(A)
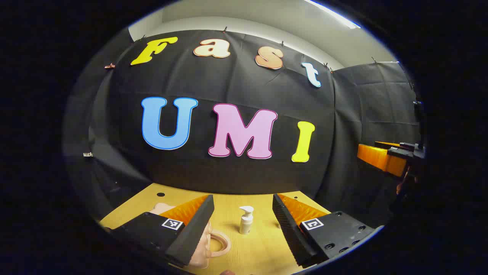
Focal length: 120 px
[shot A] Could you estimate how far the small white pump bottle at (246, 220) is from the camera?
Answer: Roughly 13.9 inches.
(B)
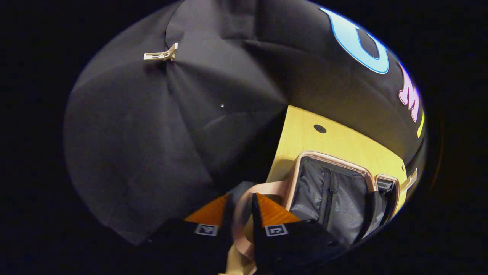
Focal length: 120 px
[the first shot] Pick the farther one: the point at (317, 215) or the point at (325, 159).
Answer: the point at (325, 159)
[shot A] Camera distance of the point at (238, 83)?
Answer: 25.1 inches.
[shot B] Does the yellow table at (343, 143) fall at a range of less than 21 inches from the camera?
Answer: yep
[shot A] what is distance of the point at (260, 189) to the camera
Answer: Somewhere near 29.1 inches.
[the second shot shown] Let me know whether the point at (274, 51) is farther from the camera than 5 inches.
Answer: yep
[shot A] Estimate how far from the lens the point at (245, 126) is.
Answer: Estimated at 26.2 inches.
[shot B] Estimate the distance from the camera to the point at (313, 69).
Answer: 12.2 inches or so.
